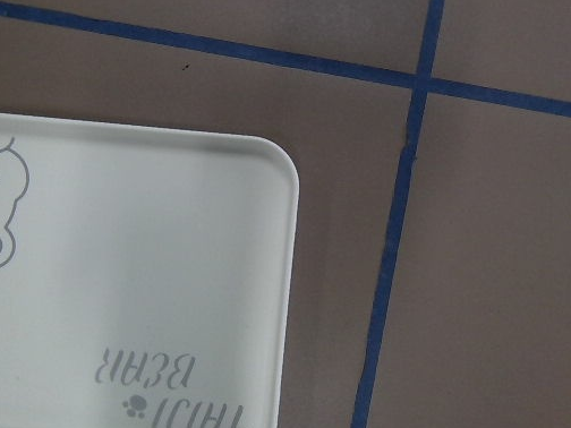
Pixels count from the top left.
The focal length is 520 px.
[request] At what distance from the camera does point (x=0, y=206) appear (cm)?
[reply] roughly 35.3 centimetres
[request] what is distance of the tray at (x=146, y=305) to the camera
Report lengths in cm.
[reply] roughly 35.3 centimetres
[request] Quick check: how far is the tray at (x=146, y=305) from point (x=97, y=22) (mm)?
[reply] roughly 195 millimetres
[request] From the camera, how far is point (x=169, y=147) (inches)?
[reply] roughly 13.9 inches
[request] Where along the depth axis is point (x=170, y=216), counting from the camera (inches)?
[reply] roughly 13.9 inches
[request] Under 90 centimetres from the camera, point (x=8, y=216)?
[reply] yes
